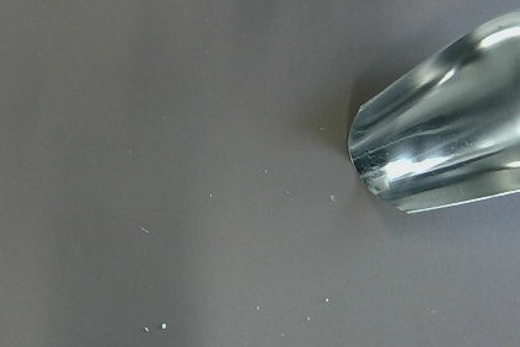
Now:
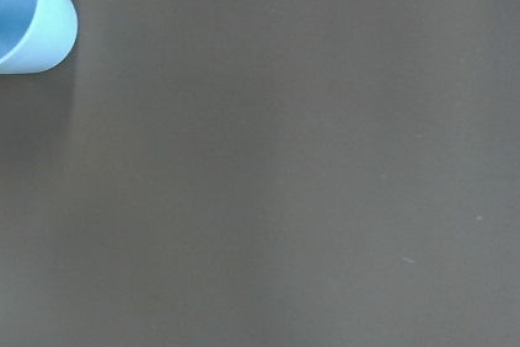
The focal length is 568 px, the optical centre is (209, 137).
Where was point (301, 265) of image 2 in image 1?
[50, 229]
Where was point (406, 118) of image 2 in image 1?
[154, 101]
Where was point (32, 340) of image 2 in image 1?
out of view
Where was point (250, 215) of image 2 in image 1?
[7, 180]
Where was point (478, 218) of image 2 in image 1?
[210, 195]
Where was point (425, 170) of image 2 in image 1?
[168, 149]
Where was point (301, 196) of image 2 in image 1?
[55, 165]
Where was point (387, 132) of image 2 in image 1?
[137, 112]
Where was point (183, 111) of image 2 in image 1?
out of view
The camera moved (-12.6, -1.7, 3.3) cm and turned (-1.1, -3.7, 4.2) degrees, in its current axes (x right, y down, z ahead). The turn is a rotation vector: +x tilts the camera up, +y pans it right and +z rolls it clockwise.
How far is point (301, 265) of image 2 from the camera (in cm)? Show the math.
Match in image 1: (50, 229)
Lens distortion: small
Corrected for the turn = (50, 229) rotated by (1.1, 3.7, -4.2) degrees = (96, 226)
Parallax in x = 96 - 301 = -205 px
Pixels from centre = 96 - 209 = -113 px
Depth = (focal length * move right - pixels from centre * move ahead) / parallax = (568 * (-12.6) - (-113) * 3.3) / (-205) = (-7156.8 - (-372.9)) / (-205) = -6783.9 / (-205) = 33.1 cm
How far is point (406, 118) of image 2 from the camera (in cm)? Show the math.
Match in image 1: (154, 101)
Lens distortion: small
Corrected for the turn = (154, 101) rotated by (1.1, 3.7, -4.2) degrees = (188, 93)
Parallax in x = 188 - 406 = -218 px
Pixels from centre = 188 - 209 = -21 px
Depth = (focal length * move right - pixels from centre * move ahead) / parallax = (568 * (-12.6) - (-21) * 3.3) / (-218) = (-7156.8 - (-69.3)) / (-218) = -7087.5 / (-218) = 32.5 cm
